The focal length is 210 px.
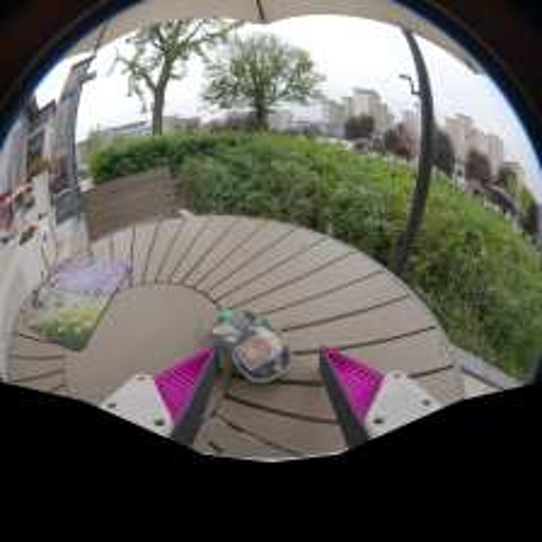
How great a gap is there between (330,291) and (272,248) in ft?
0.497

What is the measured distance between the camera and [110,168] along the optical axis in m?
2.143

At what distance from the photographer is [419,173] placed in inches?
20.23

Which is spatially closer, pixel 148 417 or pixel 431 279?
pixel 148 417

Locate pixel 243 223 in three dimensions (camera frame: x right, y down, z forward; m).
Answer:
(-0.068, -0.112, 0.500)

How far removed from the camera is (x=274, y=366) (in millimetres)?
178

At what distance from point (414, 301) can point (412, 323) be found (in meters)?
0.057

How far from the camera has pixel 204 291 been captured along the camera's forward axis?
0.296 metres

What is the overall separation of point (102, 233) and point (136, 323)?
0.846m

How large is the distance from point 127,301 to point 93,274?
14.5cm

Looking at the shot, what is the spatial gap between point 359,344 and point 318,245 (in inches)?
9.44

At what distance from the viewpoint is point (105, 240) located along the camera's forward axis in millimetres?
426

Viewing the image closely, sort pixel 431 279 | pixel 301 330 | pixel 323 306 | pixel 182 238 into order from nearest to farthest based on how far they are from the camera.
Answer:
pixel 301 330
pixel 323 306
pixel 182 238
pixel 431 279

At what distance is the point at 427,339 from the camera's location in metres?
0.222

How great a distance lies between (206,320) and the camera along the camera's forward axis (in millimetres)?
252

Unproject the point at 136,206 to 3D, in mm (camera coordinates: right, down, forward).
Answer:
(-653, -307, 842)

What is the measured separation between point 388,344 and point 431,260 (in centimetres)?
133.7

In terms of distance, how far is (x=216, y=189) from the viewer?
7.501 feet

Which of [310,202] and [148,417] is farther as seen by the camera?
[310,202]

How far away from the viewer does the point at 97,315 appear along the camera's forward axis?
0.225 metres

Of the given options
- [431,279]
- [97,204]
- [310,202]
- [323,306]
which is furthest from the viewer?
[310,202]

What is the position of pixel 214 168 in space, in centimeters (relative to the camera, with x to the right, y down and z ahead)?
(-67.5, -120.5, 223.6)

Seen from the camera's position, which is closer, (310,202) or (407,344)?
(407,344)
